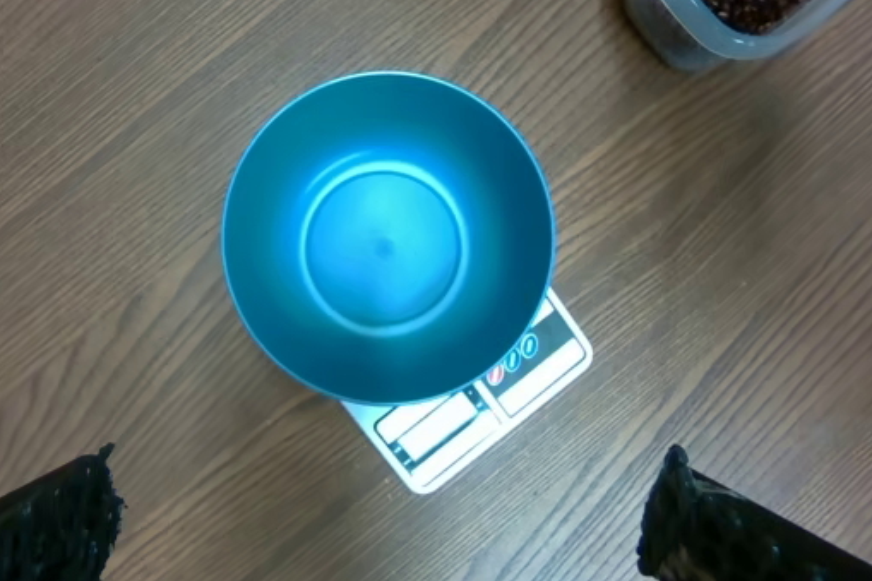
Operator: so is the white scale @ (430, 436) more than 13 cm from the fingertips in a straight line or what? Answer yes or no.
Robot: Yes.
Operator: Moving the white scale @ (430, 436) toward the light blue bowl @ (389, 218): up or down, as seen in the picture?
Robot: Up.
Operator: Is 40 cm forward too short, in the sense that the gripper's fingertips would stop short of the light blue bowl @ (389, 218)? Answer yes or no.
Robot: No.
